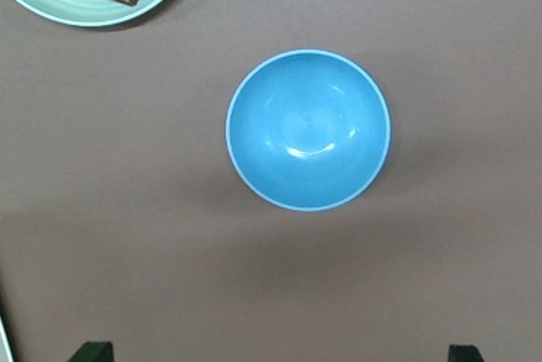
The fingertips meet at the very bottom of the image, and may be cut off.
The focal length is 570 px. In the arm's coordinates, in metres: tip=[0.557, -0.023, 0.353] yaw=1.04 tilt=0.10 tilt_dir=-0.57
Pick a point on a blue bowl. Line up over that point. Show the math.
Blue bowl: pixel (309, 130)
Going straight down, the gripper lands at: (309, 141)
Gap right in the picture ≈ 0.001 m
Gap up in the picture ≈ 0.009 m
Picture right, in the arm's axes = (cos(yaw), sin(yaw)) = (cos(1.04), sin(1.04)) = (0.506, 0.862)
Picture up, in the arm's axes = (-sin(yaw), cos(yaw)) = (-0.862, 0.506)
Move = gap right × picture right + gap up × picture up = 0.001 × (0.506, 0.862) + 0.009 × (-0.862, 0.506) = (-0.007, 0.005) m
Goal = tip + move = (0.557, -0.023) + (-0.007, 0.005) = (0.550, -0.018) m
Length of the move = √((-0.007)² + 0.005²) = 0.009 m
Already lined up (within 0.02 m)? 0.009 < 0.02, so yes
